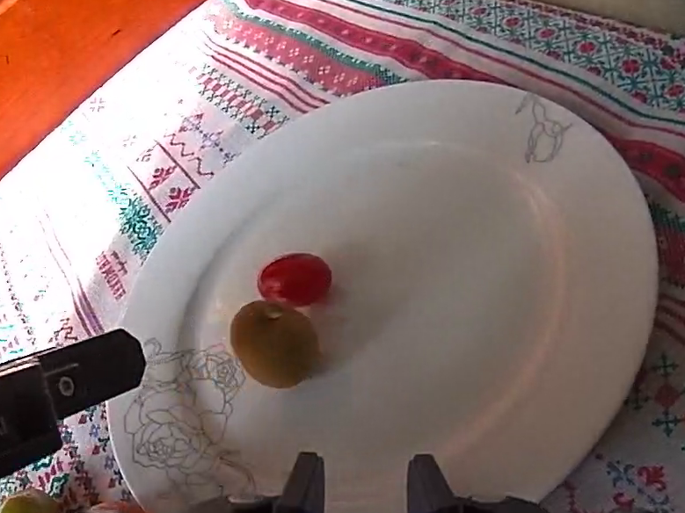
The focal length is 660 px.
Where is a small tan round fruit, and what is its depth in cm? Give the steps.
Pixel: (271, 337)
Edges: (230, 332), (319, 358)
Size in the image = √((319 - 230)² + (358 - 332)²) = 93 px
Physical size ≈ 3.0 cm
Depth = focal length · physical size / size in the image = 660 · 3.0 / 93 = 21.3 cm
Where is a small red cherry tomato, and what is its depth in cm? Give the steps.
Pixel: (301, 278)
Edges: (258, 279), (331, 279)
Size in the image = 331 - 258 = 73 px
Physical size ≈ 2.6 cm
Depth = focal length · physical size / size in the image = 660 · 2.6 / 73 = 23.5 cm
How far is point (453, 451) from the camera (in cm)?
18.0
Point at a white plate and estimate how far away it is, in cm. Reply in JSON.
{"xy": [486, 238], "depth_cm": 21.8}
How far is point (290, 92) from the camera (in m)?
0.321
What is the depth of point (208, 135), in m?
0.331
